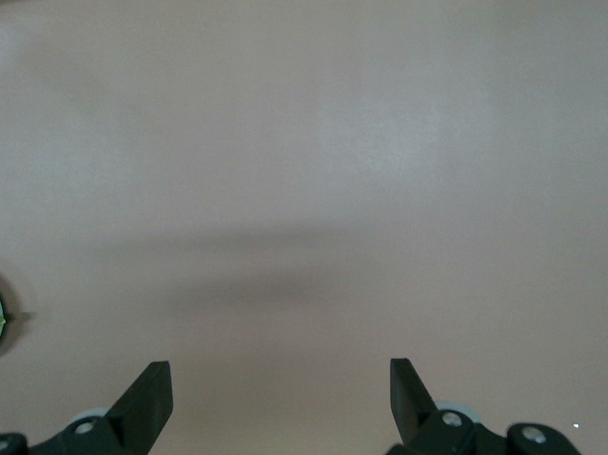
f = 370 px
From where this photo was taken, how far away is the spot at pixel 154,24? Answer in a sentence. The distance between the lens and the spot at pixel 154,24 is 60.6cm.
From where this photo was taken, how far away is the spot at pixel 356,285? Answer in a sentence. The distance between the lens and the spot at pixel 356,285 is 63.2cm.
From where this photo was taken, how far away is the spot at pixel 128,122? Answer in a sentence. The distance between the lens and the spot at pixel 128,122 is 63.1cm.
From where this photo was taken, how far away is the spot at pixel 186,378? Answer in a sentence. The distance between the lens and the spot at pixel 186,378 is 68.1cm.
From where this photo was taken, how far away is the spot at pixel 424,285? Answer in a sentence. The distance between the lens and the spot at pixel 424,285 is 62.3cm.
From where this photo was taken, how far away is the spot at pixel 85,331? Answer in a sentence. The distance between the lens and the spot at pixel 85,331 is 68.7cm.
